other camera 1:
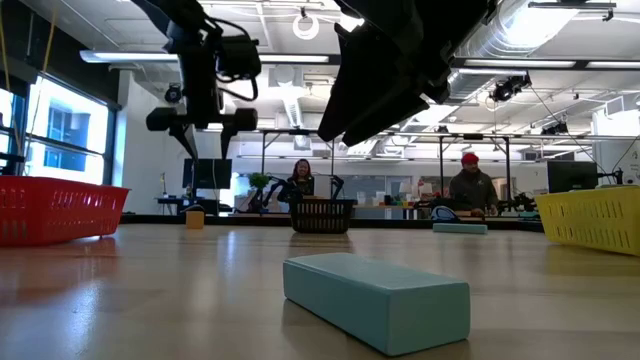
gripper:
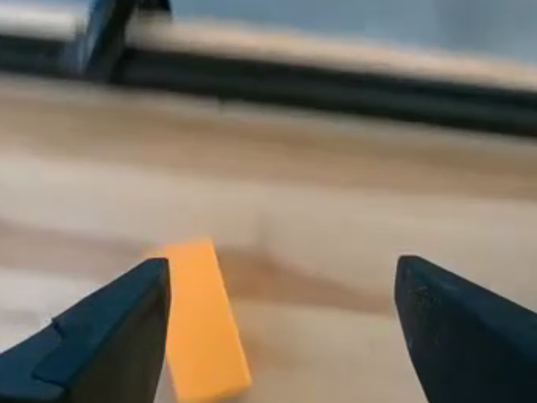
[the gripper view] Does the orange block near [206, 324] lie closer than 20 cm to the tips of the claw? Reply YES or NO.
YES
